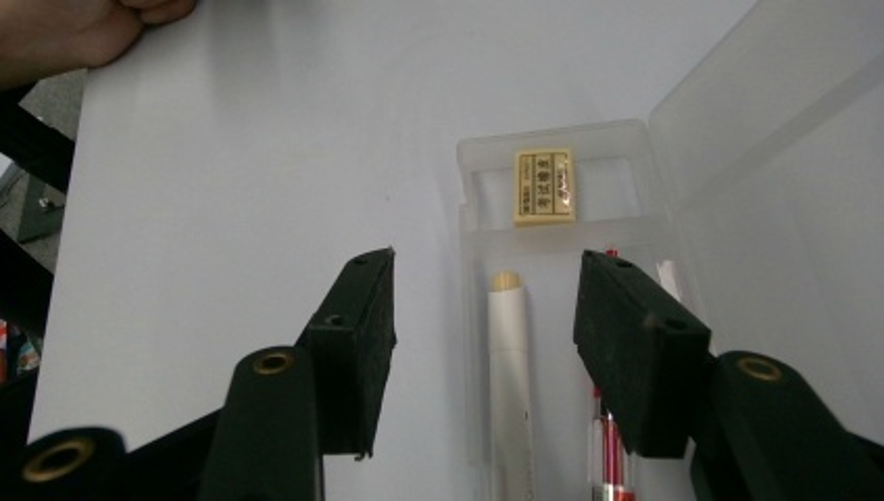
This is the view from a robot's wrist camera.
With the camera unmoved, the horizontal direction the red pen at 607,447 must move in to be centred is left.
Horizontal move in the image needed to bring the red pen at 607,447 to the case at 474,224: left.
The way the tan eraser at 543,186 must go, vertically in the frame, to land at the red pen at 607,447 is down.
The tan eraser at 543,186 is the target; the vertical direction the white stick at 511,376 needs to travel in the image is up.
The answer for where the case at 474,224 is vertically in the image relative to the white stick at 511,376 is up.
